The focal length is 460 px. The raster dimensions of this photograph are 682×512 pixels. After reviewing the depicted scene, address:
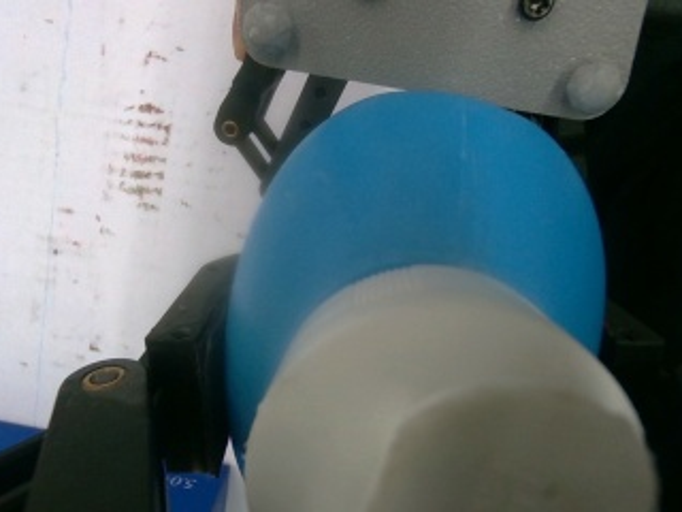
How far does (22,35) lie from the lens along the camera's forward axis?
30.5 cm

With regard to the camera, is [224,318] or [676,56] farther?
[676,56]

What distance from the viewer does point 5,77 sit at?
0.310 meters

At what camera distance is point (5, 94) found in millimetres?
312

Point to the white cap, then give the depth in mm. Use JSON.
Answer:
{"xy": [448, 393], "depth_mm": 45}

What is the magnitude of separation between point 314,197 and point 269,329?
0.022 m

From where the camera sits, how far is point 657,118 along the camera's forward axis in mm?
344

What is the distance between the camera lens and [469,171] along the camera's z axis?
7.0 centimetres

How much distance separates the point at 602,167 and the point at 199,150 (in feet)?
0.996

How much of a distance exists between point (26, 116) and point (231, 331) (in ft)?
1.070

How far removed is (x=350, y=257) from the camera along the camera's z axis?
0.068m

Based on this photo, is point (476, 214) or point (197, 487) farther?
point (197, 487)

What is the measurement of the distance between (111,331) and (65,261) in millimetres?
62

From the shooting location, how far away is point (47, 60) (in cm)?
30.8

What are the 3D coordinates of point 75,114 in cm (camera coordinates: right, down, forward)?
(-18.2, -9.7, 31.4)

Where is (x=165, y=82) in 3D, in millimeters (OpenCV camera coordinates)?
(-118, -117, 309)

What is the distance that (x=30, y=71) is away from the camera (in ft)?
1.014

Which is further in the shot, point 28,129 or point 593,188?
point 593,188
